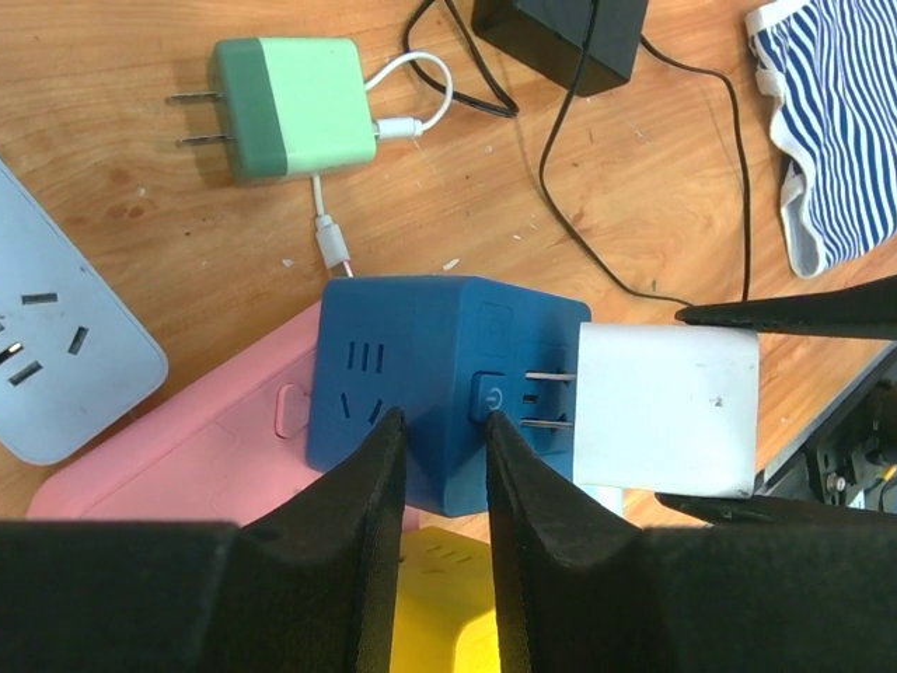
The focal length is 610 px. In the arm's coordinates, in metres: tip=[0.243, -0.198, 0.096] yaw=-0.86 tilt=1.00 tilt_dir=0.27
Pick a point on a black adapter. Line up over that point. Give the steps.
Black adapter: pixel (537, 28)
Spot straight below the gripper: (447, 417)
Offset right in the picture ≈ 0.079 m
Offset up in the picture ≈ 0.144 m
Picture right, in the arm's axes = (cos(yaw), sin(yaw)) = (cos(-0.86), sin(-0.86)) = (0.652, -0.758)
Picture up, in the arm's axes = (-sin(yaw), cos(yaw)) = (0.758, 0.652)
Move = offset right × picture right + offset up × picture up = 0.079 × (0.652, -0.758) + 0.144 × (0.758, 0.652) = (0.161, 0.034) m
Target = tip + move = (0.243, -0.198) + (0.161, 0.034) = (0.404, -0.164) m
Length of the move = √(0.161² + 0.034²) = 0.165 m
Already lined up (within 0.02 m)? 0.165 ≥ 0.02, so no
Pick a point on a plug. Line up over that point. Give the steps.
Plug: pixel (442, 347)
Spot straight below the gripper: (447, 417)
Offset right in the picture ≈ -0.002 m
Offset up in the picture ≈ 0.018 m
Picture right, in the arm's axes = (cos(yaw), sin(yaw)) = (cos(-0.86), sin(-0.86)) = (0.652, -0.758)
Picture up, in the arm's axes = (-sin(yaw), cos(yaw)) = (0.758, 0.652)
Move = offset right × picture right + offset up × picture up = -0.002 × (0.652, -0.758) + 0.018 × (0.758, 0.652) = (0.012, 0.013) m
Target = tip + move = (0.243, -0.198) + (0.012, 0.013) = (0.255, -0.185) m
Length of the move = √(0.012² + 0.013²) = 0.018 m
Already lined up (within 0.02 m)? 0.018 < 0.02, so yes
